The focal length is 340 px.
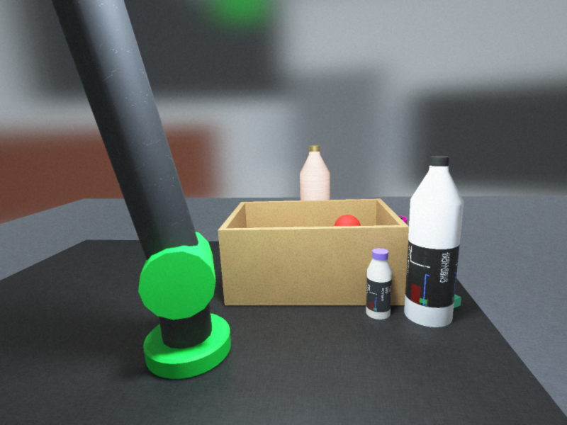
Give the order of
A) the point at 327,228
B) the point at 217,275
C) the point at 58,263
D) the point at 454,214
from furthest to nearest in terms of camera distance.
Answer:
the point at 58,263 > the point at 217,275 > the point at 327,228 > the point at 454,214

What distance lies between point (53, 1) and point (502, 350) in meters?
0.820

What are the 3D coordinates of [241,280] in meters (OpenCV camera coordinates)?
(-0.089, 0.143, 0.714)

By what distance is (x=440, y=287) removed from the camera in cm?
61.1

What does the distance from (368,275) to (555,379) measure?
1.480 m

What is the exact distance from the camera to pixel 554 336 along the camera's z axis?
70.93 inches

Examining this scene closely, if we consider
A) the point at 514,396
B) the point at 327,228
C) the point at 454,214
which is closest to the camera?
the point at 514,396

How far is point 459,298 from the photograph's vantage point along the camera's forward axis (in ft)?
2.281

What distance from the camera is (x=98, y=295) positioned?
806 millimetres

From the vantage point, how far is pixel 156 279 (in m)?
0.488

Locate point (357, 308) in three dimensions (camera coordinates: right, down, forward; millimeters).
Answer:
(154, 200, 705)

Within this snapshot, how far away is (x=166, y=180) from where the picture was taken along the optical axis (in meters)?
0.485

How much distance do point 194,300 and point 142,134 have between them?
9.82 inches

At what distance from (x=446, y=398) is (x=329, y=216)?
525mm

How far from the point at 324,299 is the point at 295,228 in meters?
0.166

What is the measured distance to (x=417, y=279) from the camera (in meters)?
0.627

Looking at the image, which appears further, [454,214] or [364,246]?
[364,246]

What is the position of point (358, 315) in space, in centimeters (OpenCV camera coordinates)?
(15.0, 20.7, 67.9)

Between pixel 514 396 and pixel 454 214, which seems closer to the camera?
pixel 514 396

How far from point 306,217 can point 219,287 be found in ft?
0.973

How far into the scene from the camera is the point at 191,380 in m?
0.521

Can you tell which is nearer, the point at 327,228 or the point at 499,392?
the point at 499,392

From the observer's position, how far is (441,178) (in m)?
0.585
